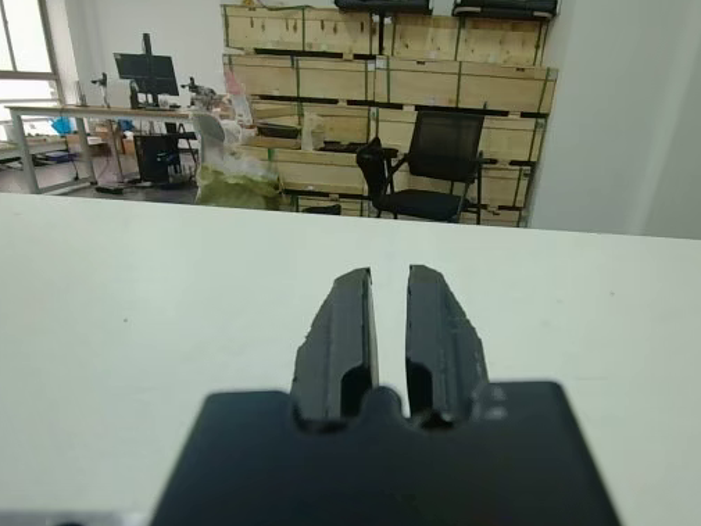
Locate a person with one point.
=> not in this picture
Check whether the camera can see an office chair.
=> yes
